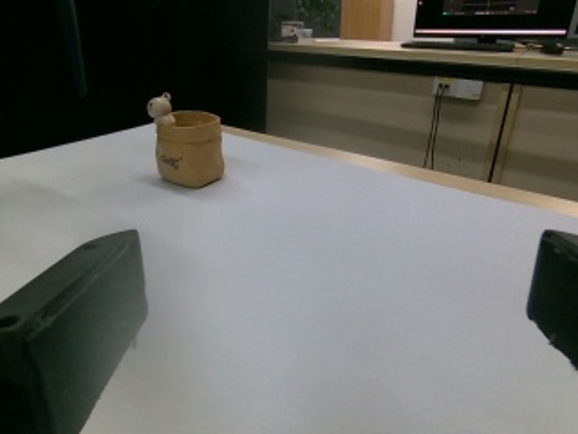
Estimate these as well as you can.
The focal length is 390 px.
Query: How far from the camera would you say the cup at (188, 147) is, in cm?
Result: Estimated at 45.6 cm.
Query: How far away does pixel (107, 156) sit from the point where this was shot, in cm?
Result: Roughly 58.1 cm.
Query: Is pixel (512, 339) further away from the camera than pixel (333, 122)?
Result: No.
